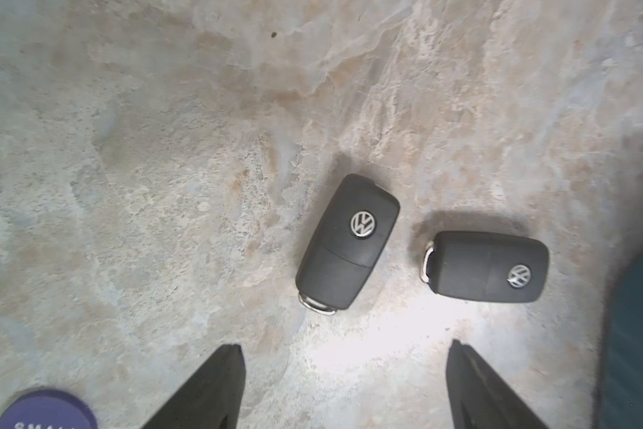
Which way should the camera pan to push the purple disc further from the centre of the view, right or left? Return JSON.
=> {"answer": "right"}
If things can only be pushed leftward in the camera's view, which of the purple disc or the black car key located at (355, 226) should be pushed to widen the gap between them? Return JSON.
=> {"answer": "the purple disc"}
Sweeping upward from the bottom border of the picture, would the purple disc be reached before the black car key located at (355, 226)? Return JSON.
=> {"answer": "yes"}
